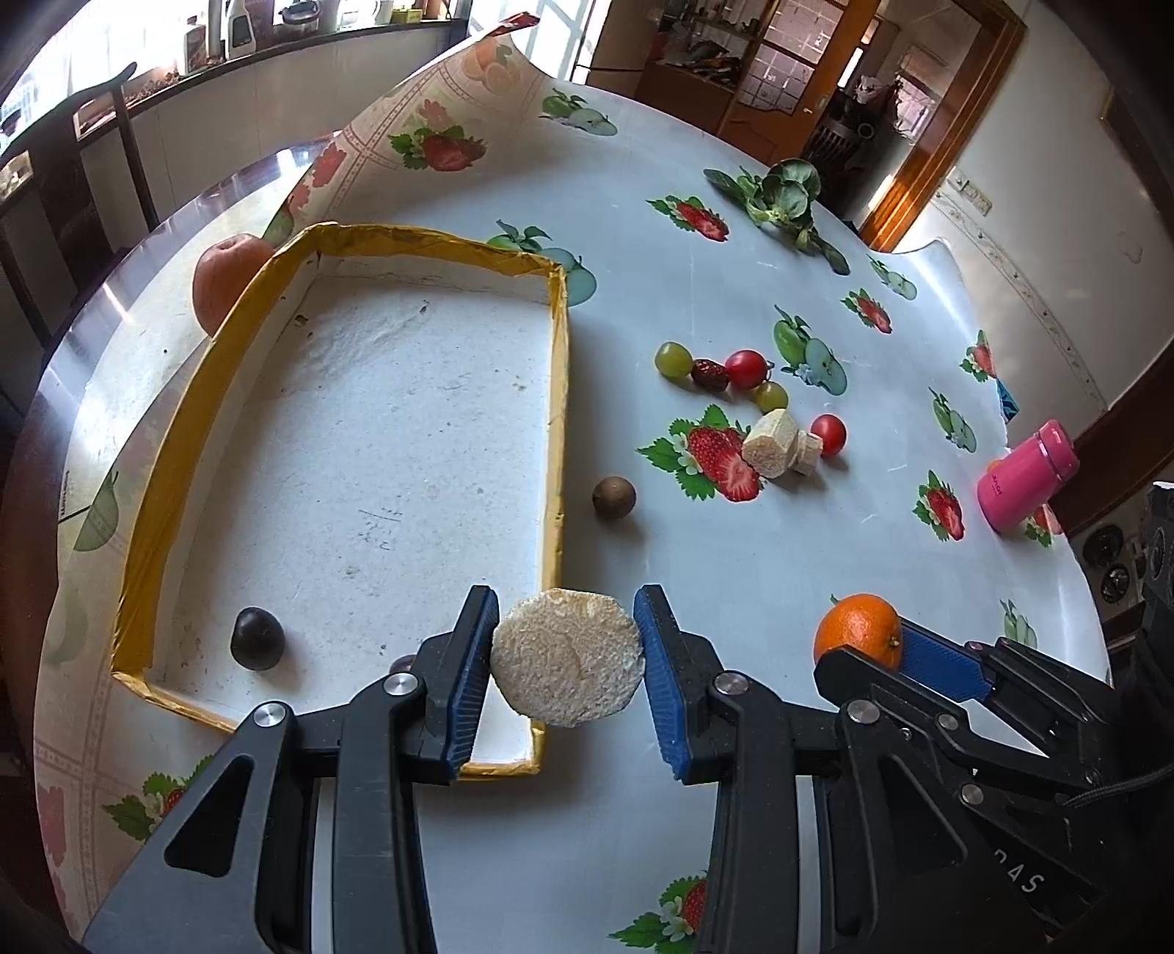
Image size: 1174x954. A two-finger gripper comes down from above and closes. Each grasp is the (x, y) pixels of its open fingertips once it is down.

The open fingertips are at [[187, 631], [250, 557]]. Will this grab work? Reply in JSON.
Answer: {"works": false, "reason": "misses"}

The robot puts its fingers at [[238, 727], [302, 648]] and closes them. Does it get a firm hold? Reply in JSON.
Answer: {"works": false, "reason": "slips"}

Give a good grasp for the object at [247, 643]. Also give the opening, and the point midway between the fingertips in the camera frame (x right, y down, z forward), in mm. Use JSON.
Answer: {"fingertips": [[227, 628], [307, 658]], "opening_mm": 44, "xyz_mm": [-132, 71, 158]}

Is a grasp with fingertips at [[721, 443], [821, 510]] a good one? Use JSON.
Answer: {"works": false, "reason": "slips"}

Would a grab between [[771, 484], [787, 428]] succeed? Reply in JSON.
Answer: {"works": true}

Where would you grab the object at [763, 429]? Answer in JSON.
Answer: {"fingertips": [[742, 410], [805, 491]]}

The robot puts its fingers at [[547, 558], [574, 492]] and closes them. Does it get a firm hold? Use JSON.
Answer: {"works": false, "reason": "misses"}

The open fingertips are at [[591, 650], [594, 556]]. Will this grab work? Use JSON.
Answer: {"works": false, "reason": "misses"}

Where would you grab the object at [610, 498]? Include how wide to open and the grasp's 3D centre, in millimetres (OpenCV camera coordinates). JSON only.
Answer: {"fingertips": [[602, 536], [619, 473]], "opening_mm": 39, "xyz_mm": [24, 11, 233]}

